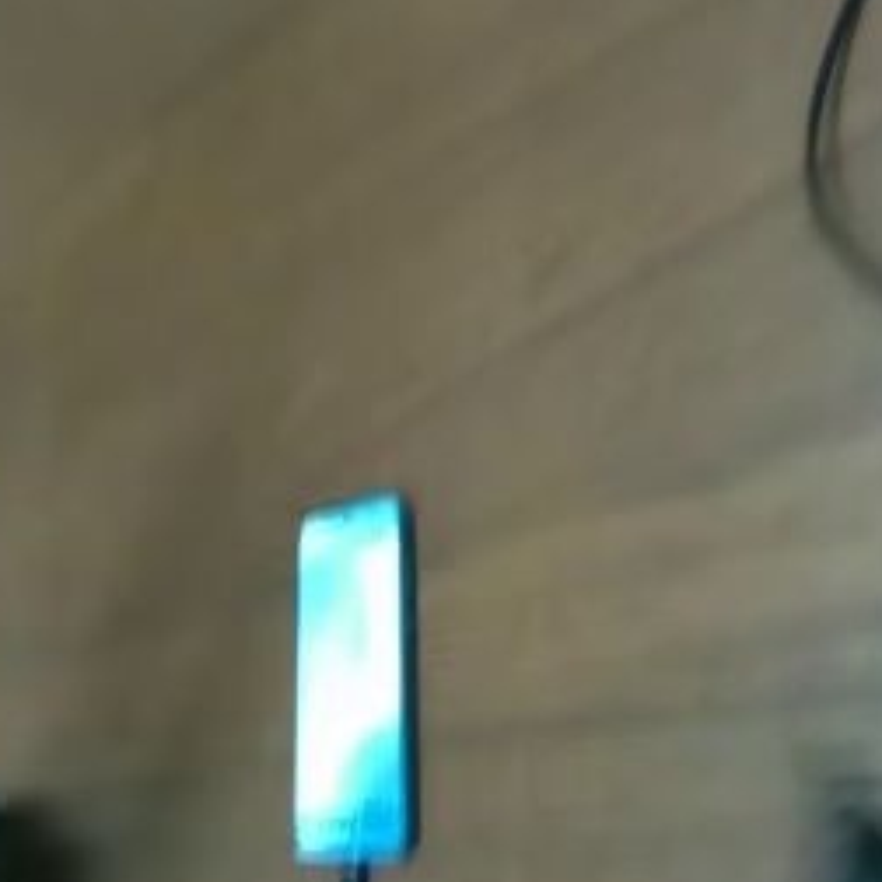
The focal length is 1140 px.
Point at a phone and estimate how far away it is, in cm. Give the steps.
Pixel: (351, 673)
Edge pixels: (355, 498), (355, 862)
Size in pixels = 862 - 498 = 364 px
Real size ≈ 16.5 cm
Distance from the camera = focal length × real size / size in pixels = 1140 × 16.5 / 364 = 51.7 cm
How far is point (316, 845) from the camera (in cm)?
51.4
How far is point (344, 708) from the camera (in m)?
0.520
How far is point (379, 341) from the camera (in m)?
0.575
